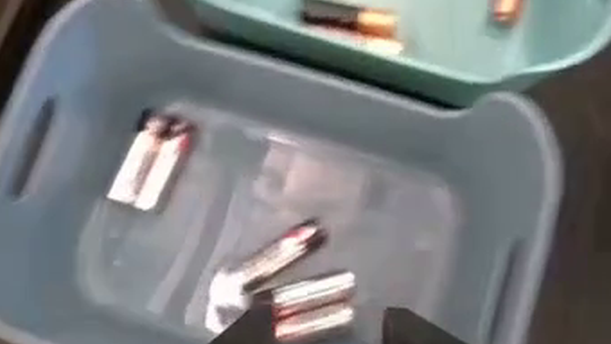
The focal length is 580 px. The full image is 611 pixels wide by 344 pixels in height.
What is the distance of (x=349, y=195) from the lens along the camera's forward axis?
29.7 centimetres

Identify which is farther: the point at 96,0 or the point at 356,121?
the point at 356,121

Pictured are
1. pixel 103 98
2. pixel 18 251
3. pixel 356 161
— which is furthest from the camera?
pixel 356 161

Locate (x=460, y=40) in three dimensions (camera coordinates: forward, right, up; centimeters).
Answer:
(32.1, 8.2, 6.8)

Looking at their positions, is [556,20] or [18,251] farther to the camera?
[556,20]

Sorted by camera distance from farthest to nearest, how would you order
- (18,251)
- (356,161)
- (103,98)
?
(356,161) → (103,98) → (18,251)

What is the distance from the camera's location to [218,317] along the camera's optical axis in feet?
0.921

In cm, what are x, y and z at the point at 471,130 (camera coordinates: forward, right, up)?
(26.1, 7.2, 1.7)

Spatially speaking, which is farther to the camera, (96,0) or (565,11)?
(565,11)

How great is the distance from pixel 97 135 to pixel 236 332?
209 millimetres

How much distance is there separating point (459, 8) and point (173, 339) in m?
0.229

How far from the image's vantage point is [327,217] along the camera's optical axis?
0.966 feet

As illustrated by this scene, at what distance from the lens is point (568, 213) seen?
0.989ft

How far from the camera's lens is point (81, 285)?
28.4 cm

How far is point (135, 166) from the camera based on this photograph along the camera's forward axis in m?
0.293

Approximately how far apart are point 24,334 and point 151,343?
81 mm

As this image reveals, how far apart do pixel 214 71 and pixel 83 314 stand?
13.5 centimetres

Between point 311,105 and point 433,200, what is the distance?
0.078 metres

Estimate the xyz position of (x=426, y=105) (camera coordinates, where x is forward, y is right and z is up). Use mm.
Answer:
(278, 56, 30)

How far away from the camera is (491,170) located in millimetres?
263

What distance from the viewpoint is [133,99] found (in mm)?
287

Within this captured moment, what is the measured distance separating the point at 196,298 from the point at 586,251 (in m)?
0.197

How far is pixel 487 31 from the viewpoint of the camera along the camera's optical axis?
323mm
